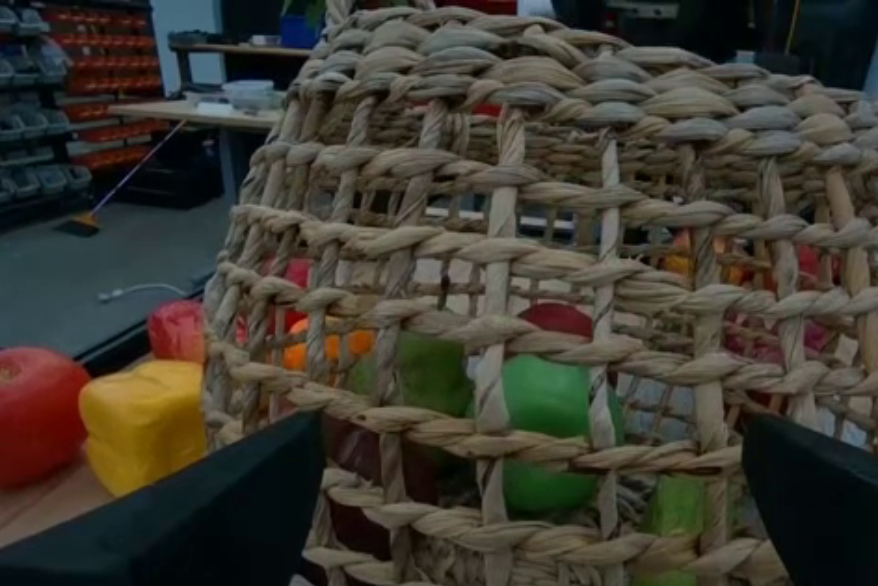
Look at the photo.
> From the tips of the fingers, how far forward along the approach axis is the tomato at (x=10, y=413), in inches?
~7.5in
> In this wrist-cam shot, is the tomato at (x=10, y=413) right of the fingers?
No
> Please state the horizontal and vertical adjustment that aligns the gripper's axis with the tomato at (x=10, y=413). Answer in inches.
Left: 10.6in / down: 3.6in
